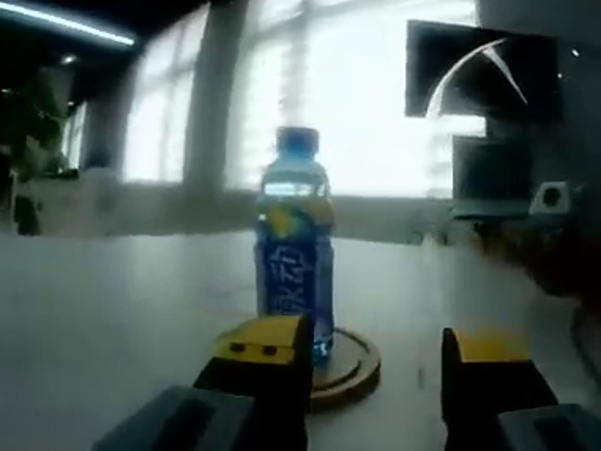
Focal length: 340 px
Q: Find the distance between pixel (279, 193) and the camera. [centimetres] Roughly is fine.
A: That's 27 centimetres.
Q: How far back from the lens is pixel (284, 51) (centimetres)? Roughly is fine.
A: I'd say 205 centimetres.
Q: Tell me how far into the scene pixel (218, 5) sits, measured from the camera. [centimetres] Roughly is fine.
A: I'd say 262 centimetres.
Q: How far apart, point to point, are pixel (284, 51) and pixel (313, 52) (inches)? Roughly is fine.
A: Just about 10 inches.
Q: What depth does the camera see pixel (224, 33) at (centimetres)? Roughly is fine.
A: Pixel (224, 33) sits about 250 centimetres away.
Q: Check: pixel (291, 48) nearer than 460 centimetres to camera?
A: Yes.
